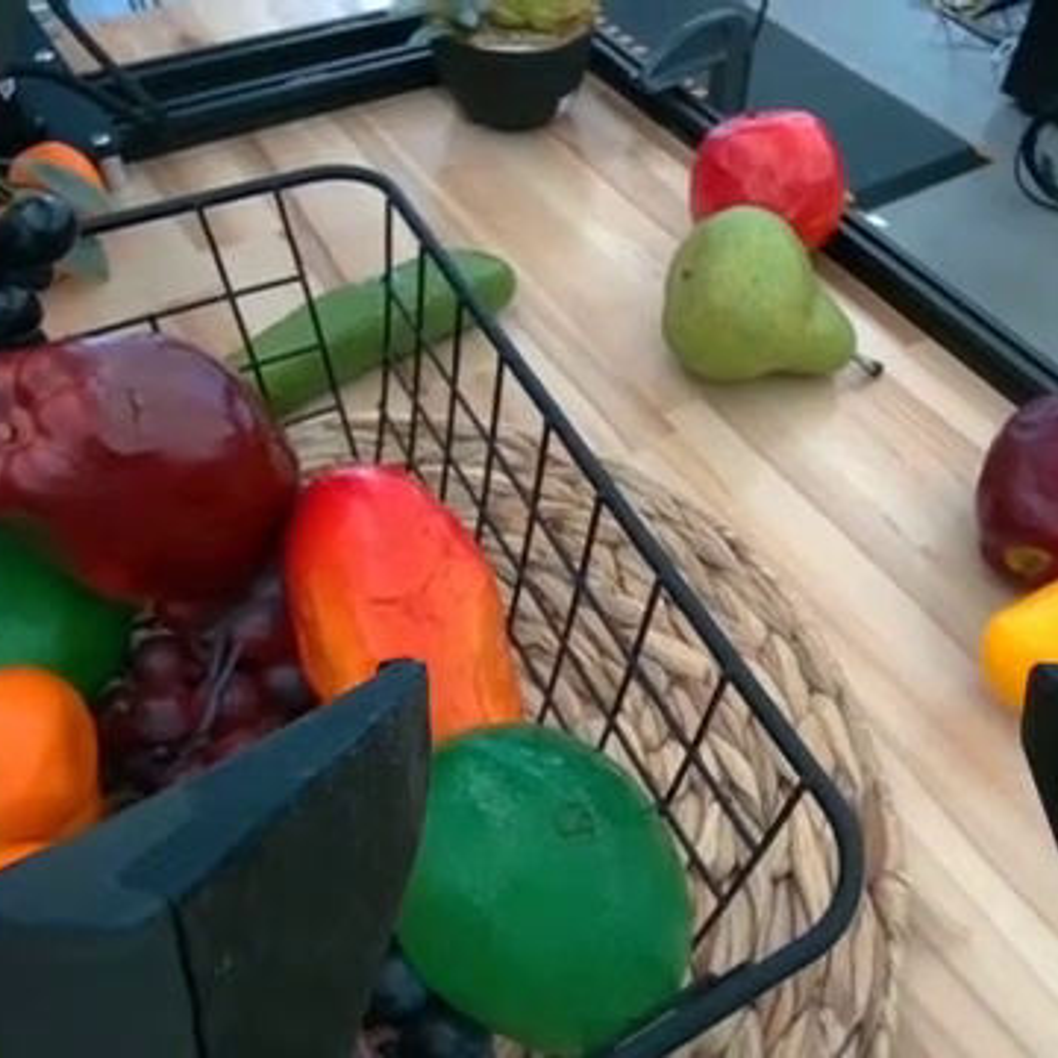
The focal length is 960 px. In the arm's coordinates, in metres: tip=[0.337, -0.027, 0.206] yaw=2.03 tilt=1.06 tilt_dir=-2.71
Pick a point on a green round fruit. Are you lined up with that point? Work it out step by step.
Green round fruit: at (548, 915)
Spot straight below the gripper: (673, 1010)
Gap right in the image ≈ -0.028 m
Gap up in the image ≈ 0.014 m
Image right, in the arm's axes = (cos(yaw), sin(yaw)) = (cos(2.03), sin(2.03)) = (-0.443, 0.896)
Image up, in the arm's axes = (-sin(yaw), cos(yaw)) = (-0.896, -0.443)
Move = gap right * image right + gap up * image up = -0.028 * (-0.443, 0.896) + 0.014 * (-0.896, -0.443) = (0.000, -0.031) m
Target = tip + move = (0.337, -0.027) + (0.000, -0.031) = (0.337, -0.058) m
Length of the move = sqrt(0.000^2 + (-0.031)^2) = 0.031 m
Lined up (within 0.02 m)? 0.031 >= 0.02, so no
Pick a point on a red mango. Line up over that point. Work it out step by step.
Red mango: at (389, 586)
Spot straight below the gripper: (673, 1010)
Gap right in the image ≈ -0.079 m
Gap up in the image ≈ 0.104 m
Image right, in the arm's axes = (cos(yaw), sin(yaw)) = (cos(2.03), sin(2.03)) = (-0.443, 0.896)
Image up, in the arm's axes = (-sin(yaw), cos(yaw)) = (-0.896, -0.443)
Move = gap right * image right + gap up * image up = -0.079 * (-0.443, 0.896) + 0.104 * (-0.896, -0.443) = (-0.058, -0.117) m
Target = tip + move = (0.337, -0.027) + (-0.058, -0.117) = (0.279, -0.144) m
Length of the move = sqrt((-0.058)^2 + (-0.117)^2) = 0.131 m
Lined up to begin with (within 0.02 m)? 0.131 >= 0.02, so no
